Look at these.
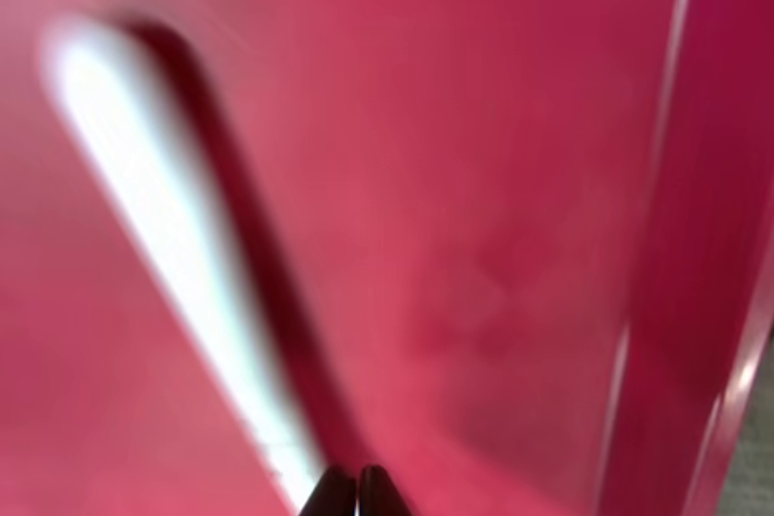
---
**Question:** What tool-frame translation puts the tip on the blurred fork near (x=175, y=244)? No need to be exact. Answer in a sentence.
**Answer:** The move that takes the tool tip to the blurred fork near (x=175, y=244), in its own frame, is 38 mm left, 33 mm up and 35 mm forward.

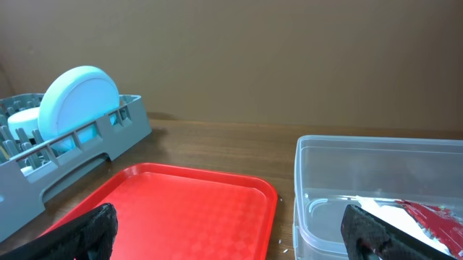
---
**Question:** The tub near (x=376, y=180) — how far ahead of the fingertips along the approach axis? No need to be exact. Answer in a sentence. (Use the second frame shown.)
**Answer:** The approach-axis offset between the TCP and the tub near (x=376, y=180) is 215 mm.

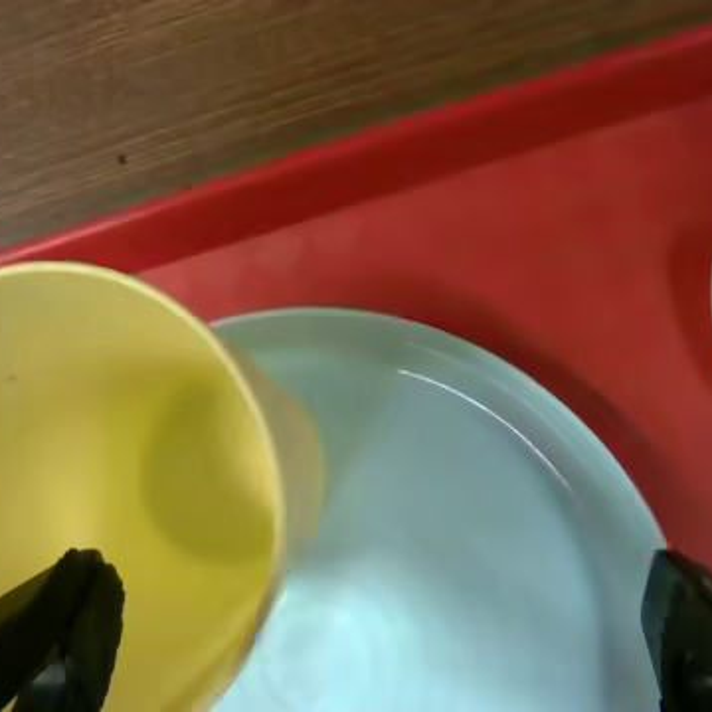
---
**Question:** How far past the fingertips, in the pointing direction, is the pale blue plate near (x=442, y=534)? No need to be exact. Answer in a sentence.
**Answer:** The remaining forward travel before the fingers are even with the pale blue plate near (x=442, y=534) is 64 mm.

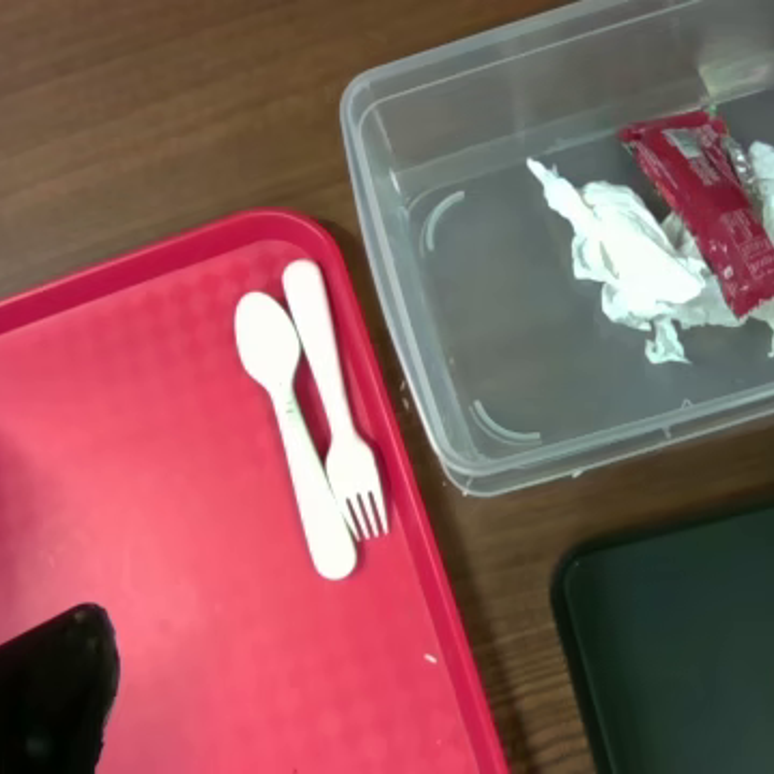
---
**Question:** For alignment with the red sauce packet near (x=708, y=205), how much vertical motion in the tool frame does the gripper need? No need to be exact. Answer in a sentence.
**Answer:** On the wrist cam picture, the red sauce packet near (x=708, y=205) is away from where the fingers aim, vertically, by 10 mm up.

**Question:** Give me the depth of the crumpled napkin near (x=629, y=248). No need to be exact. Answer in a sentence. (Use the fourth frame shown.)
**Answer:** The crumpled napkin near (x=629, y=248) is at a depth of 343 mm.

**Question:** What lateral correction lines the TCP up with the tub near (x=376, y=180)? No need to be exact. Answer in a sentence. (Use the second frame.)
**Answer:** Relative to the jaws, the side-to-side position of the tub near (x=376, y=180) is 218 mm right.

